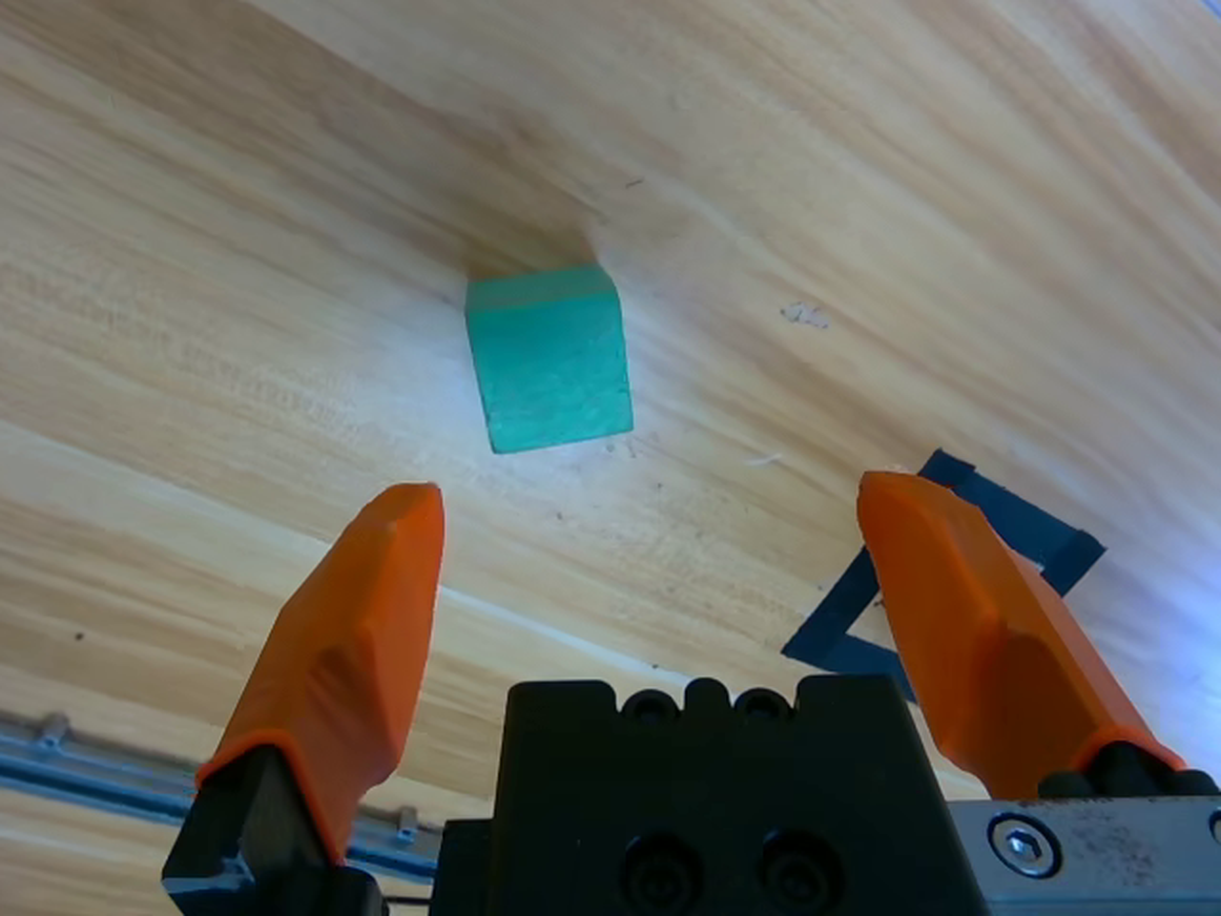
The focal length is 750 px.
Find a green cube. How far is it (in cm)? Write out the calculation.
Location: (544, 333)
Opposite edges: (475, 370), (624, 348)
Size in pixels = sqrt((624 - 475)**2 + (370 - 348)**2) = 151 px
Real size ~ 4.0 cm
Depth = focal length * real size / size in pixels = 750 * 4.0 / 151 = 19.9 cm
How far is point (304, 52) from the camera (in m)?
0.195
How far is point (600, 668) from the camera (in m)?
0.298
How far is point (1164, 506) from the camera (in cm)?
30.8
